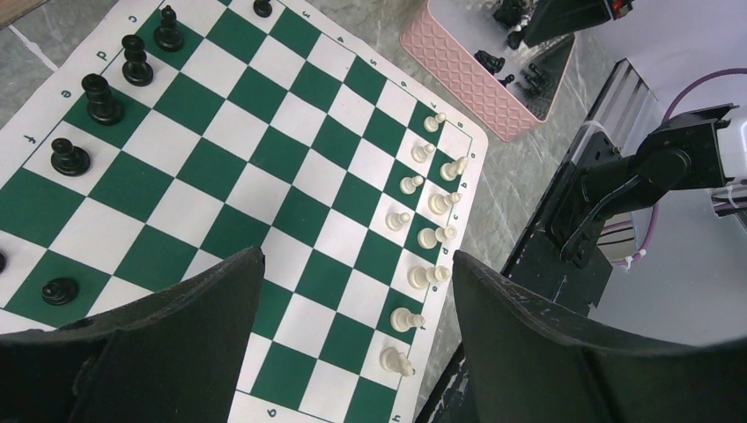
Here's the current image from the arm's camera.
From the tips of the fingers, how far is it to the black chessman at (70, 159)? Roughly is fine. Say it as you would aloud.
One hundred ninety-eight millimetres
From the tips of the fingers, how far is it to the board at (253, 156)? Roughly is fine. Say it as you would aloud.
One hundred seventy-eight millimetres
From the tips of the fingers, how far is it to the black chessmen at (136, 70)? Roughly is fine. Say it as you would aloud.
Two hundred twenty-one millimetres
